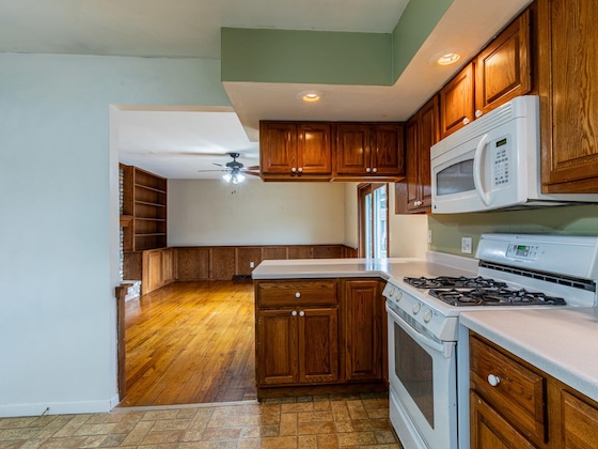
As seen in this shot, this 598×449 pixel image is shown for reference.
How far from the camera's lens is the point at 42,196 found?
218 centimetres

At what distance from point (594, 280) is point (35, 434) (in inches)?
116

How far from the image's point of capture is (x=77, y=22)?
1.86 metres

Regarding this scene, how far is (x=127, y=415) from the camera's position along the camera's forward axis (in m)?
2.13

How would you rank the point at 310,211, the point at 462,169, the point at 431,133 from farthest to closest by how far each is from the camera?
the point at 310,211, the point at 431,133, the point at 462,169

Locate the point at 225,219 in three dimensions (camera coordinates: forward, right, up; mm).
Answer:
(7594, -1698, 109)

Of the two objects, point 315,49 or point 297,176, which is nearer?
point 315,49

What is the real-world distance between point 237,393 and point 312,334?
724mm

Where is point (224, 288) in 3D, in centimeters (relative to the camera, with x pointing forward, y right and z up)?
(639, -145, -125)

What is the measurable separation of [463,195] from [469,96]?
510 millimetres

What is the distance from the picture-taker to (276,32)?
185 cm

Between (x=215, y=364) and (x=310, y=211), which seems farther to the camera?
(x=310, y=211)

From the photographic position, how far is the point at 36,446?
1.85 meters

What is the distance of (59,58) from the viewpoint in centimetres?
220

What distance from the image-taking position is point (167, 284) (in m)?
6.85

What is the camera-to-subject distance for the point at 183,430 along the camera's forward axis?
6.40ft

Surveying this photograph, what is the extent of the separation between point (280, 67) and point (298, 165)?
31.1 inches

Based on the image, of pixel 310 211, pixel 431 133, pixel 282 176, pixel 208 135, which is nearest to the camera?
pixel 431 133

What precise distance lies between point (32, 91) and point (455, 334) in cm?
284

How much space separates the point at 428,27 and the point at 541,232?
1065 millimetres

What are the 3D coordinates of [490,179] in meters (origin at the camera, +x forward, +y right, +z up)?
(1.33, 0.80, 0.19)

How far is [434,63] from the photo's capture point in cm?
165
